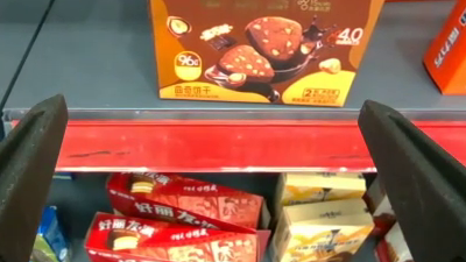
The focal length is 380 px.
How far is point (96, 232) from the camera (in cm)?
53.8
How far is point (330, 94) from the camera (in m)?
0.267
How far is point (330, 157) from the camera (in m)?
0.284
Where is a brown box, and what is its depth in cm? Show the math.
Position in the image: (267, 6)
Edge pixels: (149, 9), (381, 9)
Size in the image = 381 - 149 = 232 px
Real size: about 13.1 cm
Depth = focal length * real size / size in the image = 380 * 13.1 / 232 = 21.5 cm
